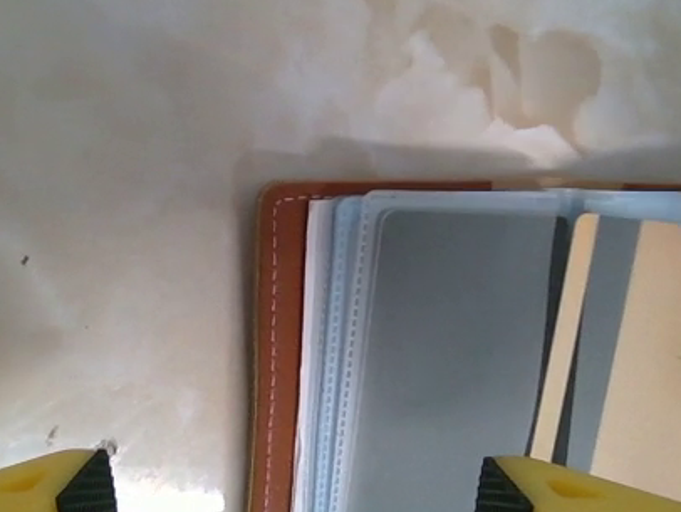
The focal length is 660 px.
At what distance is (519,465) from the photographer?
8.7cm

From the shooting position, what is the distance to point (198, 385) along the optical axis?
0.417 ft

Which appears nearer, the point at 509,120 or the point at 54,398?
the point at 54,398

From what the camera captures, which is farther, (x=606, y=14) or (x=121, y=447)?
(x=606, y=14)

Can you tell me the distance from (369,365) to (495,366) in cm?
3.4

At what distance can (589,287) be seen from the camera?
0.537ft

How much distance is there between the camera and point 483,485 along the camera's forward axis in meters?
0.093

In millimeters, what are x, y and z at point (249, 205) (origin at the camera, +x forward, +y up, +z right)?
(125, 10, -18)

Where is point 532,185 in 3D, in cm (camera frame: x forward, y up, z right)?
(16.6, 1.7, 4.7)

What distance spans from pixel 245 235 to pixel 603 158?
4.07 inches

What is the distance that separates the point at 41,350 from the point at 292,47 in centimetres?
7.1

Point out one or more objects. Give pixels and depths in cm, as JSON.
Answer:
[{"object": "tan credit card", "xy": [660, 346], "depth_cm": 18.2}]

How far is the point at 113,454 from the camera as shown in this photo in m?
0.120

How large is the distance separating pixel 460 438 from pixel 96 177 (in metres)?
0.097

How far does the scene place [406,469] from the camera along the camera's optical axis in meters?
0.145

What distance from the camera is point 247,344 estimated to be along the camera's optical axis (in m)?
0.131

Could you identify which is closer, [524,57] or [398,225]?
[398,225]

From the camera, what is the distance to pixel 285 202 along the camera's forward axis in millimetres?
121
